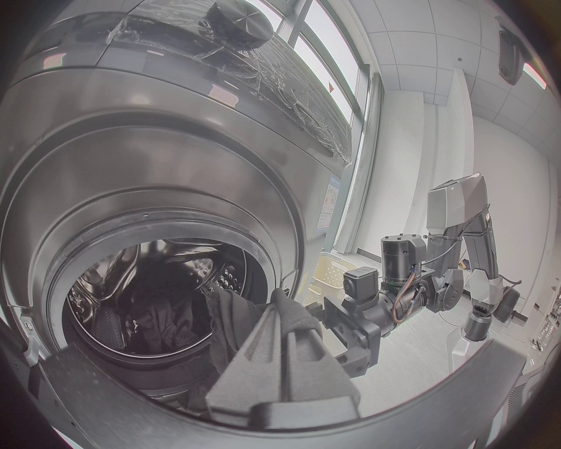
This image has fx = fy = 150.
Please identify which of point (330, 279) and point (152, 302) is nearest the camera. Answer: point (152, 302)
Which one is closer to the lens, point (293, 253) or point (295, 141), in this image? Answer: point (295, 141)
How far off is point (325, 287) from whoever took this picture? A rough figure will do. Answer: 573 mm
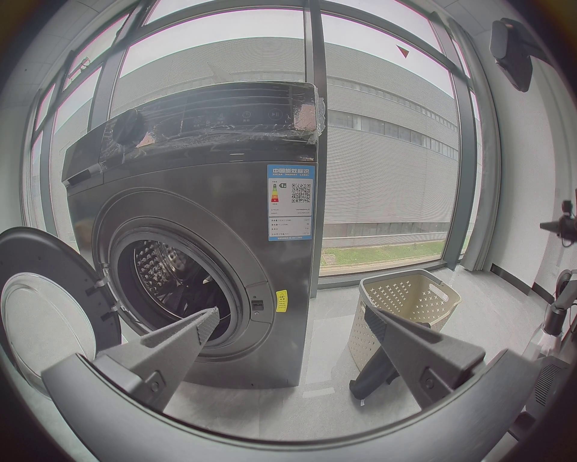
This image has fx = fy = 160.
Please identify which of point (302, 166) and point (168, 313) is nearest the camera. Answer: point (302, 166)
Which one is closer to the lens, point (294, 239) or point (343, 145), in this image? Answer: point (294, 239)
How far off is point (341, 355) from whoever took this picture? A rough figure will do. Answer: 552 mm
